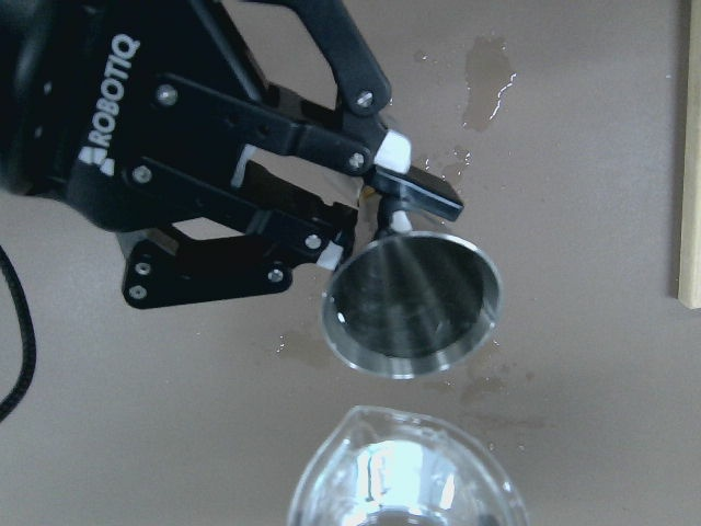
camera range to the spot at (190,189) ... 151 millimetres.
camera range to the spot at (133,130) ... 142 millimetres.
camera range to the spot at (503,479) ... 484 millimetres.
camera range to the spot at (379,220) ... 147 millimetres.
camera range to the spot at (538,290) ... 408 millimetres.
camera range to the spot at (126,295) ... 171 millimetres.
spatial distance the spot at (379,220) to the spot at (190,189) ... 57 millimetres.
